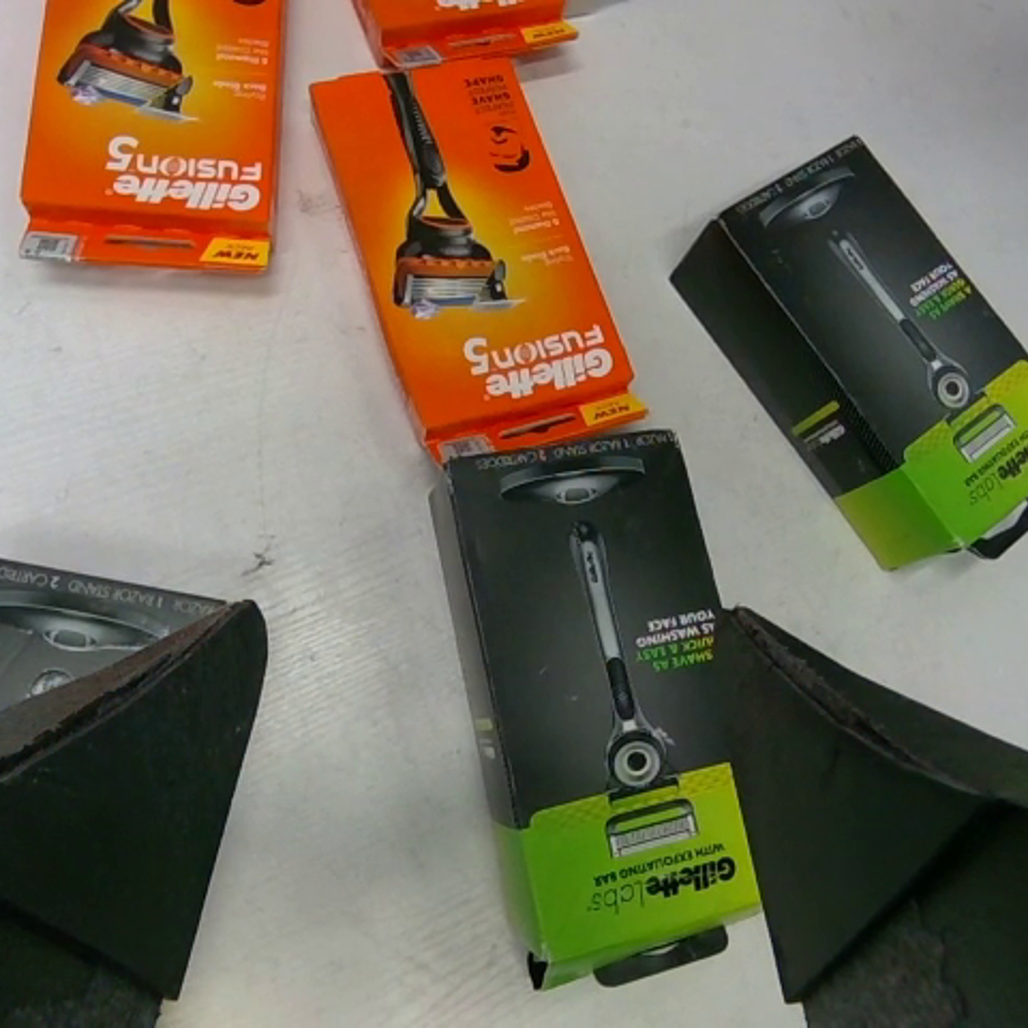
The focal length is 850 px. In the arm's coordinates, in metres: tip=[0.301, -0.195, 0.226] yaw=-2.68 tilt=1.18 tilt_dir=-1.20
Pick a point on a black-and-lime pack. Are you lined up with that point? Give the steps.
Black-and-lime pack: at (583, 598)
Where the gripper would land, going straight down: (406, 704)
Gap right in the picture ≈ 0.060 m
Gap up in the picture ≈ 0.036 m
Picture right, in the arm's axes = (cos(yaw), sin(yaw)) = (cos(-2.68), sin(-2.68)) = (-0.895, -0.445)
Picture up, in the arm's axes = (-sin(yaw), cos(yaw)) = (0.445, -0.895)
Move = gap right * picture right + gap up * picture up = 0.060 * (-0.895, -0.445) + 0.036 * (0.445, -0.895) = (-0.038, -0.059) m
Goal = tip + move = (0.301, -0.195) + (-0.038, -0.059) = (0.263, -0.254) m
Distance to move = sqrt((-0.038)^2 + (-0.059)^2) = 0.070 m
Lined up (within 0.02 m)? 0.070 >= 0.02, so no
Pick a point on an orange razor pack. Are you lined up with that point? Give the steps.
Orange razor pack: at (412, 33)
Where the gripper would land, going straight down: (406, 704)
Gap right in the picture ≈ -0.015 m
Gap up in the picture ≈ 0.312 m
Picture right, in the arm's axes = (cos(yaw), sin(yaw)) = (cos(-2.68), sin(-2.68)) = (-0.895, -0.445)
Picture up, in the arm's axes = (-sin(yaw), cos(yaw)) = (0.445, -0.895)
Move = gap right * picture right + gap up * picture up = -0.015 * (-0.895, -0.445) + 0.312 * (0.445, -0.895) = (0.152, -0.273) m
Goal = tip + move = (0.301, -0.195) + (0.152, -0.273) = (0.453, -0.468) m
Distance to move = sqrt(0.152^2 + (-0.273)^2) = 0.312 m
Lined up (within 0.02 m)? 0.312 >= 0.02, so no
